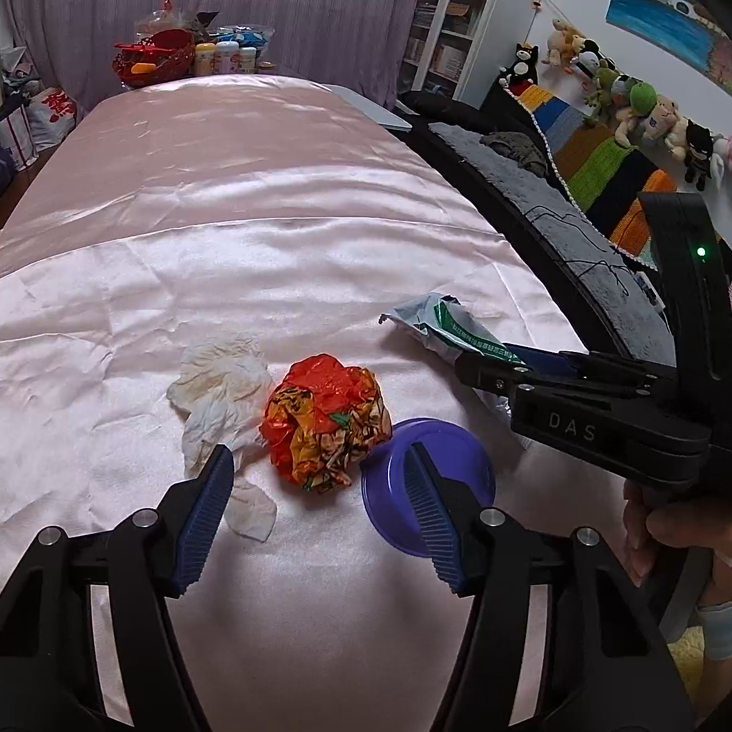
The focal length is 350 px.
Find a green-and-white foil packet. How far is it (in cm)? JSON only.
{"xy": [440, 326], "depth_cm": 19.6}
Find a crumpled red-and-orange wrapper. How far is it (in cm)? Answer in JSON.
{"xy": [326, 423], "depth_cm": 13.0}
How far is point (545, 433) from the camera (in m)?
0.107
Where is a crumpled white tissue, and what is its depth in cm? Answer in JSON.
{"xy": [220, 388], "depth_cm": 15.4}
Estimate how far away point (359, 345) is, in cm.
20.8
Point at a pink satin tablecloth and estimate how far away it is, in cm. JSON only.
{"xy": [237, 253], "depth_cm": 23.6}
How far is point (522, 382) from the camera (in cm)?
13.8
